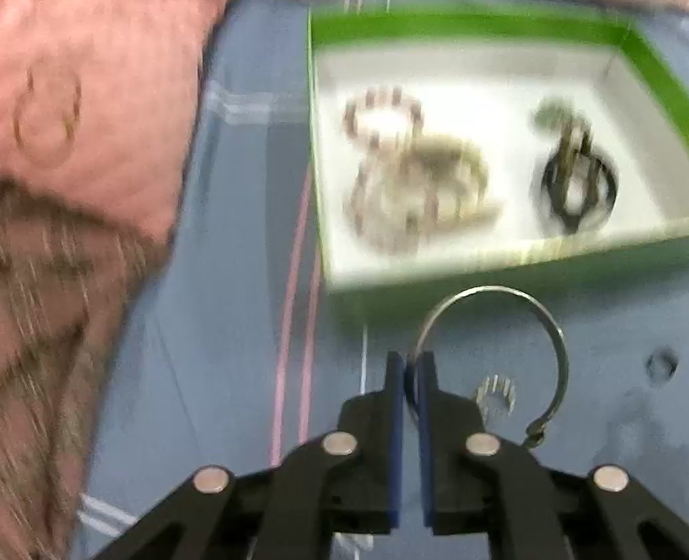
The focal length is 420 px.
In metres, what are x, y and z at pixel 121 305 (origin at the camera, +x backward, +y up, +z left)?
(-0.232, -0.017, 0.141)

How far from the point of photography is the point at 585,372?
0.684 feet

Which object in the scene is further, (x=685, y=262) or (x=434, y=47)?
(x=434, y=47)

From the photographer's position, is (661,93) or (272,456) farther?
(661,93)

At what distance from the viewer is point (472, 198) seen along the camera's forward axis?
0.255 meters

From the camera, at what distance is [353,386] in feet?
0.720

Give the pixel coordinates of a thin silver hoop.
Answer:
[548,342]

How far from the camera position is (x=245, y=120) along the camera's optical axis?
303 millimetres

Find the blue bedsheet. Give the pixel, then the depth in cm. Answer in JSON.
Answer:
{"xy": [245, 301], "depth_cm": 24.3}

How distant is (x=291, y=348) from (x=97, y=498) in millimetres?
164

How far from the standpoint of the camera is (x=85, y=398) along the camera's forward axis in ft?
0.678

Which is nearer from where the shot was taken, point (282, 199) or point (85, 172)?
point (85, 172)

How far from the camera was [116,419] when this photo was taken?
8.60 inches

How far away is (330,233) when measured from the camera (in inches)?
10.04

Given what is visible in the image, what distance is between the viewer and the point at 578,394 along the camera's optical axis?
20.4 centimetres

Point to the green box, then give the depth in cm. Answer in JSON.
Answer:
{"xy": [683, 99], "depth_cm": 20.9}

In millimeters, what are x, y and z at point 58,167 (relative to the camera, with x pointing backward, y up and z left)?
(-184, 58, 162)

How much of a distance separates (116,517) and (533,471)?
0.799 ft

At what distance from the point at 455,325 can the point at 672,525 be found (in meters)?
0.184

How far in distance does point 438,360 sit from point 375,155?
145 mm
